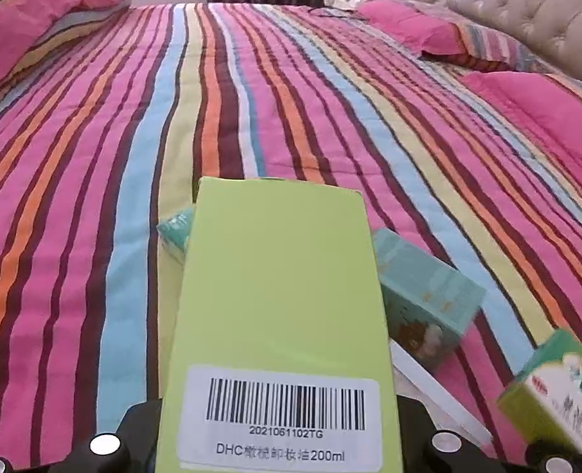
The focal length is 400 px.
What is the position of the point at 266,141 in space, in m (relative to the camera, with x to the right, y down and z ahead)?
(-0.026, -0.103, 0.419)

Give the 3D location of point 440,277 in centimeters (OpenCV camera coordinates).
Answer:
(9.3, 2.4, 23.1)

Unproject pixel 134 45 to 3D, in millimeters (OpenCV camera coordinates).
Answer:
(-314, -401, 703)

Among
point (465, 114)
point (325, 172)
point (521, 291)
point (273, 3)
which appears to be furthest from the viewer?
point (273, 3)

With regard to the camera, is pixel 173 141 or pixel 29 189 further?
pixel 173 141

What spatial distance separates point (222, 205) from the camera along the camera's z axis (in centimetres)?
9.7

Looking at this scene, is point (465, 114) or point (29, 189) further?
point (465, 114)

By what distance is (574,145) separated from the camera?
540 mm

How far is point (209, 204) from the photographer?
0.10 m

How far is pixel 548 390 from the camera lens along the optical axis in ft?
0.43

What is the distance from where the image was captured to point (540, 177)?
0.48 metres

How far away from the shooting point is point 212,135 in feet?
1.37

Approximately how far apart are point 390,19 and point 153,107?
3.007ft

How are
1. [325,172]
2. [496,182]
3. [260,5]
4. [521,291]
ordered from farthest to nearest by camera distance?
[260,5] > [496,182] > [325,172] > [521,291]

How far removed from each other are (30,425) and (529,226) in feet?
1.57

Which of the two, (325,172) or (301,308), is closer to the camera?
(301,308)

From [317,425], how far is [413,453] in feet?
0.08

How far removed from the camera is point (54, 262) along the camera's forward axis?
0.865 feet

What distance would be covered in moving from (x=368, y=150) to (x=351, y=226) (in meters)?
0.36

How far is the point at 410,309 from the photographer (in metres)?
0.22

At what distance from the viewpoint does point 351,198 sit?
10.5 cm

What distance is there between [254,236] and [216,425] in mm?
44

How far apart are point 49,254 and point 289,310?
0.879 ft
